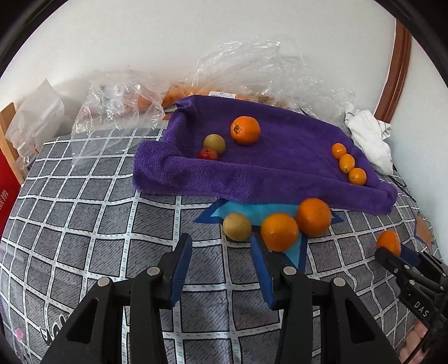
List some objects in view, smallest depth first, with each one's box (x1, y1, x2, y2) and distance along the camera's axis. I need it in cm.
- orange: [260, 213, 299, 252], 13.3 cm
- yellow-green round fruit: [223, 213, 252, 242], 13.9 cm
- orange: [296, 198, 332, 237], 14.6 cm
- small red fruit: [198, 148, 218, 160], 18.8 cm
- yellow-green round fruit: [203, 134, 226, 155], 20.2 cm
- orange: [230, 116, 261, 145], 21.6 cm
- clear plastic bag: [71, 71, 168, 165], 22.7 cm
- purple towel: [133, 95, 397, 215], 23.1 cm
- clear plastic bag: [162, 37, 354, 129], 32.9 cm

